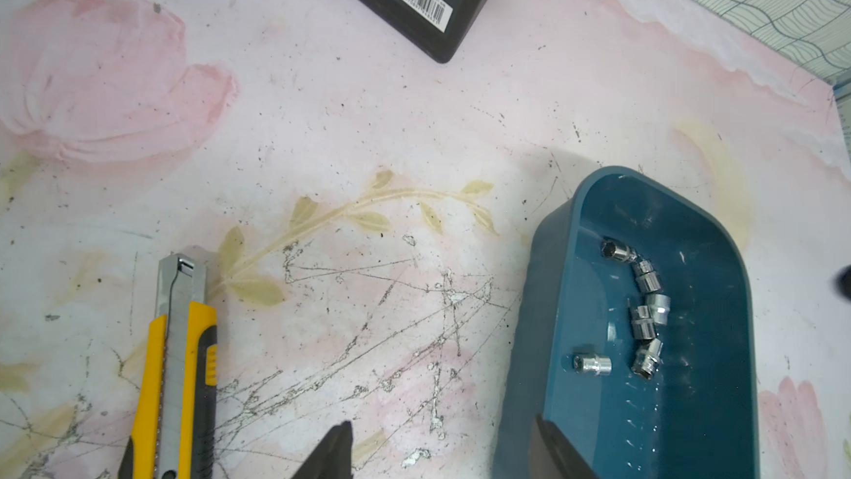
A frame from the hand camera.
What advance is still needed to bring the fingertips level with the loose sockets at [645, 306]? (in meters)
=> Around 0.167 m.
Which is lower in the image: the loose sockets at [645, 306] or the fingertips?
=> The fingertips.
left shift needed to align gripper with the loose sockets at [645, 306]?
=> No.
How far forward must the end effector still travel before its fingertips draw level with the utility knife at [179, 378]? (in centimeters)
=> Around 5.5 cm.
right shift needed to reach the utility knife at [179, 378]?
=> No.
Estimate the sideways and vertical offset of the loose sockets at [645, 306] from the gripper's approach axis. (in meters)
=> Right 0.171 m and down 0.071 m.
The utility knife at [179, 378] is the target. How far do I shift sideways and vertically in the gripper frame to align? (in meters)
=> Left 0.127 m and down 0.032 m.
